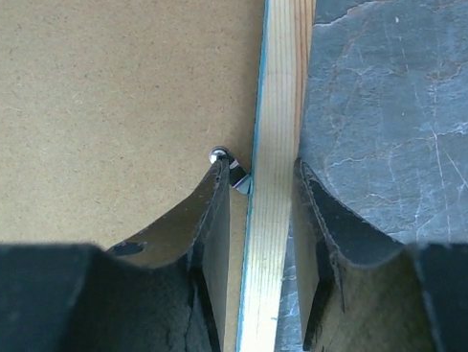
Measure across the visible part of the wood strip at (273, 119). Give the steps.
Real size ≈ 1.7 cm
Opposite edges: (256, 118), (300, 123)
Size in the image = √((300 − 256)² + (123 − 118)²) = 44 px
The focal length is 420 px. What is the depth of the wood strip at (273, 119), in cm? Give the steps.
Distance from the camera = focal length × real size ÷ size in the image = 420 × 1.7 ÷ 44 = 16.2 cm
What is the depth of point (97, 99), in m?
0.14
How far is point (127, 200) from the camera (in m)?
0.16
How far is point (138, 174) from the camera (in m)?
0.15
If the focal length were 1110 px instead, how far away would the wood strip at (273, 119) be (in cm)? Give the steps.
Distance from the camera = focal length × real size ÷ size in the image = 1110 × 1.7 ÷ 44 = 42.9 cm
